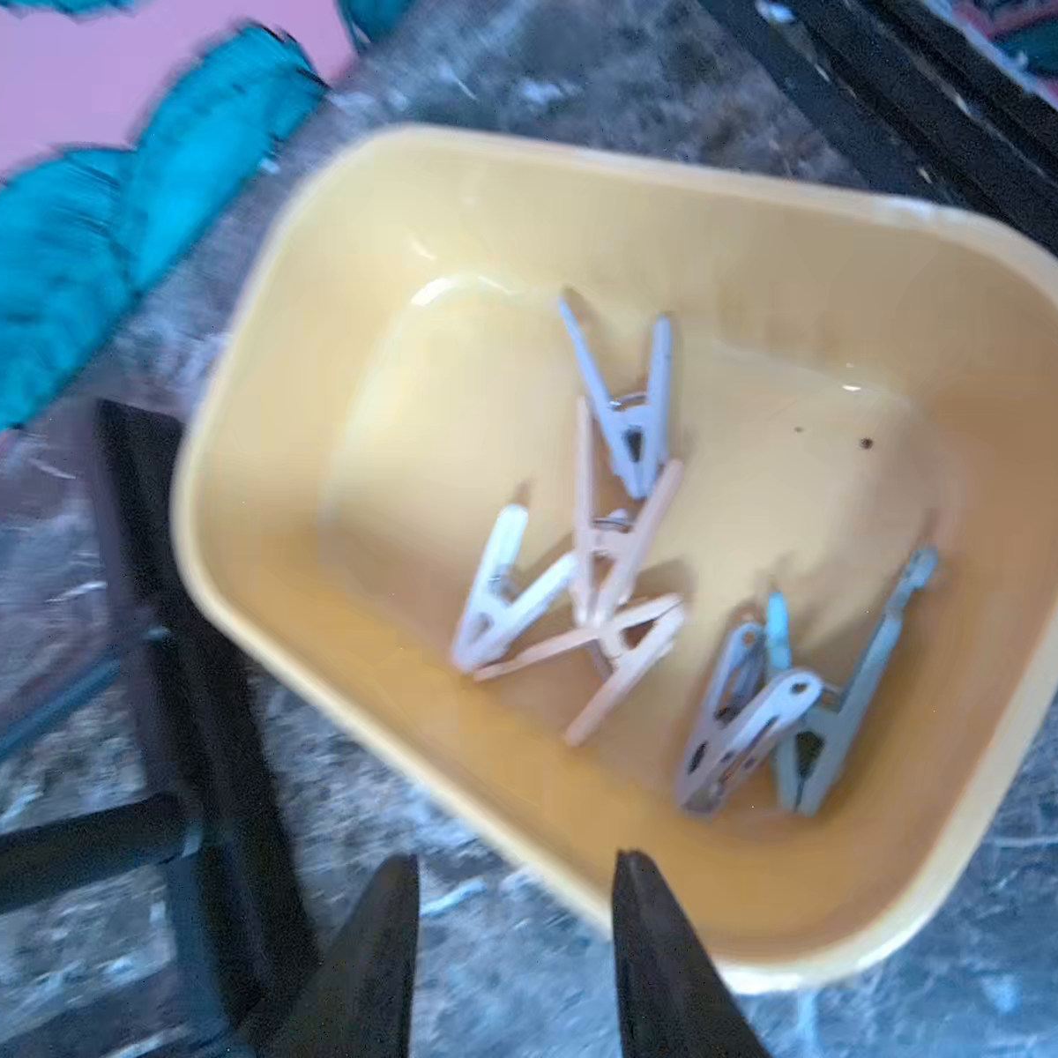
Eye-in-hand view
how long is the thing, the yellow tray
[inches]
9.7

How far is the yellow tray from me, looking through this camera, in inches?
6.6

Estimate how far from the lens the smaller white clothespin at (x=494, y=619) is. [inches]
8.4

